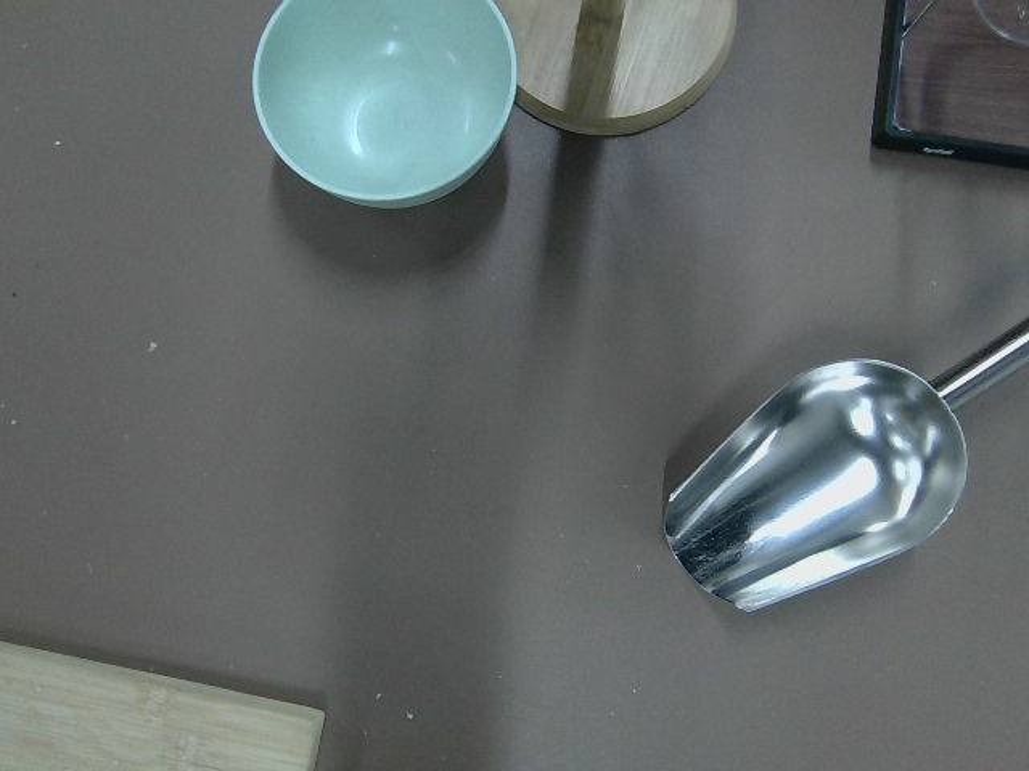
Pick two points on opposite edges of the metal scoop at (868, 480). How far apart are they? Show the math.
Physical span ≈ 9.7 cm
Edge pixels: (823, 367), (897, 553)
Span in pixels = √((897 - 823)² + (553 - 367)²) = 200 px
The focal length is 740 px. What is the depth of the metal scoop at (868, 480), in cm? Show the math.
Distance = focal length · physical span / span in pixels = 740 · 9.7 / 200 = 35.9 cm
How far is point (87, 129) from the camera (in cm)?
43.4
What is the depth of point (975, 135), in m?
0.404
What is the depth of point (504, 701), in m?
0.387
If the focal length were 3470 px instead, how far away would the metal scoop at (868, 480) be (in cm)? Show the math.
Distance = focal length · physical span / span in pixels = 3470 · 9.7 / 200 = 168.3 cm
